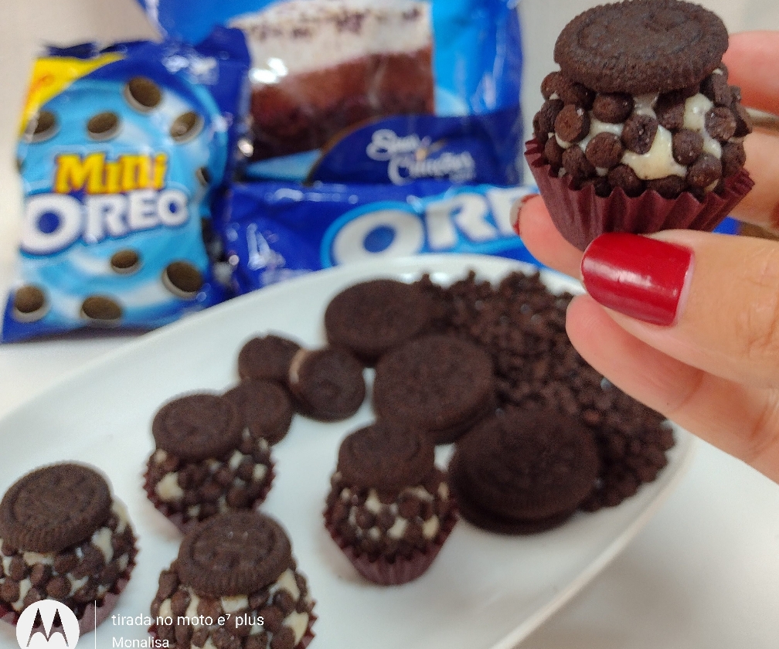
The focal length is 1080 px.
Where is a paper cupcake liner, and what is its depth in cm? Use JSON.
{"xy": [624, 208], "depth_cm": 16.5}
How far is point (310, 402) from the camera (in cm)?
24.0
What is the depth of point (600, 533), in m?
0.208
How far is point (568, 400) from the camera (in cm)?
23.1
